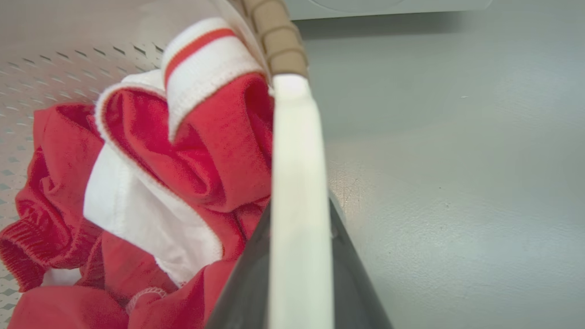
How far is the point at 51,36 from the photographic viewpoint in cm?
18.0

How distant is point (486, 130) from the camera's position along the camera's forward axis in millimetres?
201

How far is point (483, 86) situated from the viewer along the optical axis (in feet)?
0.682

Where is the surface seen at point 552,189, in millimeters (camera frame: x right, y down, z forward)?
(179, 16, 180)

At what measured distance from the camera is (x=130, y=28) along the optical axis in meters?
0.168

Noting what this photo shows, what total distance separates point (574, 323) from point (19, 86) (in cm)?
40.4

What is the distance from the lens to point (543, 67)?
0.661 ft

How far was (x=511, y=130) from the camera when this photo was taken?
0.197 m

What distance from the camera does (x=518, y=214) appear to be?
0.182m

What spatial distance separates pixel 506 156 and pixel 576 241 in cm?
7.2

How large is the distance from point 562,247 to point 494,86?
0.402 feet

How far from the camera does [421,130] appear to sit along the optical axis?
20.9cm

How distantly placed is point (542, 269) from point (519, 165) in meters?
0.072

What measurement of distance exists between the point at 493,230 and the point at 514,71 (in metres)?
0.120

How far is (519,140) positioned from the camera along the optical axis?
194mm

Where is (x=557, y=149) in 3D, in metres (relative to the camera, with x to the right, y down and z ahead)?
(0.186, -0.011, 0.186)

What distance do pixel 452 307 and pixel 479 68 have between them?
0.175m

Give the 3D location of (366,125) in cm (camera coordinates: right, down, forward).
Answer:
(5.5, -3.0, 21.4)
